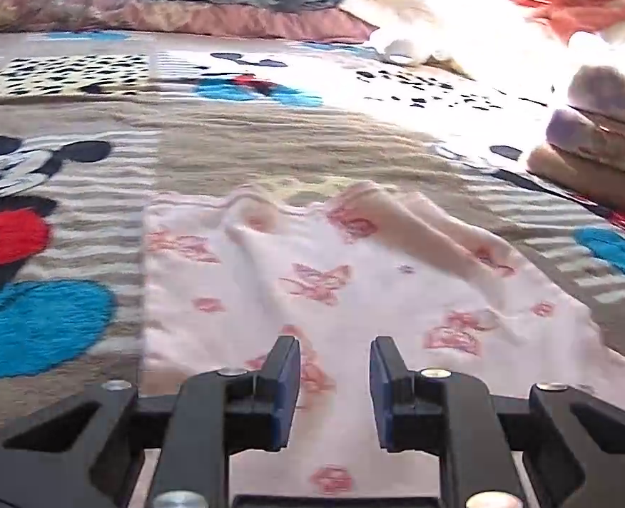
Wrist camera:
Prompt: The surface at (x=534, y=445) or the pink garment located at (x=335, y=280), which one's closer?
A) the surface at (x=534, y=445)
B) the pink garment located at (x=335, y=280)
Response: A) the surface at (x=534, y=445)

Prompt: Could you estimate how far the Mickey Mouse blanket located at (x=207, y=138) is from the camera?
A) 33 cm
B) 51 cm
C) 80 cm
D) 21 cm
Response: B) 51 cm

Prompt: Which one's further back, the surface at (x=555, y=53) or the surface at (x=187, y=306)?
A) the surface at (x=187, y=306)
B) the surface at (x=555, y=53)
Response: B) the surface at (x=555, y=53)

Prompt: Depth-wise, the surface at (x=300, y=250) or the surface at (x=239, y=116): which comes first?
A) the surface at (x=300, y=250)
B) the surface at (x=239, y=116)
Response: A) the surface at (x=300, y=250)

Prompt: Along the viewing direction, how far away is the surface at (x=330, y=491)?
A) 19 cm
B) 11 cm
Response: A) 19 cm

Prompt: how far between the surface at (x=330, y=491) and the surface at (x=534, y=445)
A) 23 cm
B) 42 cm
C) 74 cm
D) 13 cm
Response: D) 13 cm

